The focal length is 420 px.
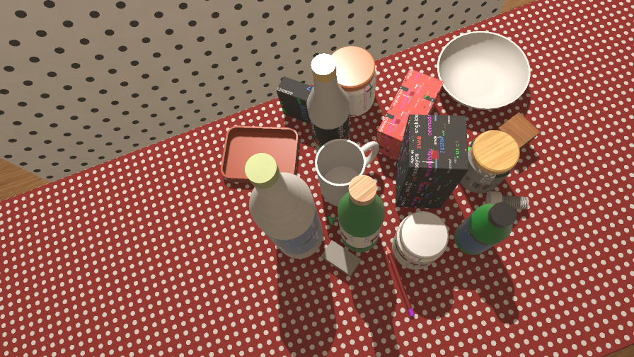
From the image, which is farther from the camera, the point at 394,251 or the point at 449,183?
the point at 394,251

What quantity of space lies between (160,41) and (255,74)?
1.021ft

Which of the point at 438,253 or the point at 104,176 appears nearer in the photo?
the point at 438,253

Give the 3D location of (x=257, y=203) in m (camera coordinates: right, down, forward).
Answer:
(-0.065, 0.028, 0.465)

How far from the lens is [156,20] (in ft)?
3.110

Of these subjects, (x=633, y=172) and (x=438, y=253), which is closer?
(x=438, y=253)

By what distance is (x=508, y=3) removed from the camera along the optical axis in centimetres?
191.9

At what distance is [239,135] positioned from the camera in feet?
2.429

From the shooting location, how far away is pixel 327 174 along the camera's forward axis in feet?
2.303

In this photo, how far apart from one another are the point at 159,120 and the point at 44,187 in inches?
22.65

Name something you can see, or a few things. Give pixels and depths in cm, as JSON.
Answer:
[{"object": "bottle", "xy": [283, 207], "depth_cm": 45.7}, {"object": "bowl", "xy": [483, 70], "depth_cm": 74.3}, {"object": "block", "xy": [341, 258], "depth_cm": 63.6}]

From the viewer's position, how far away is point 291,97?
67.5 centimetres

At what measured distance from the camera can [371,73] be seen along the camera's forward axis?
652 millimetres

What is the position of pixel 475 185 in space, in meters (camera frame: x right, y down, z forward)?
(0.241, 0.010, 0.644)

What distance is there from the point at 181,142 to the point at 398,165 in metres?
0.379

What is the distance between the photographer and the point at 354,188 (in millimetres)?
452

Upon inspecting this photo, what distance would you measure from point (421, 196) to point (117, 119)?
37.42 inches

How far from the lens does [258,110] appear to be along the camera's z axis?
757mm
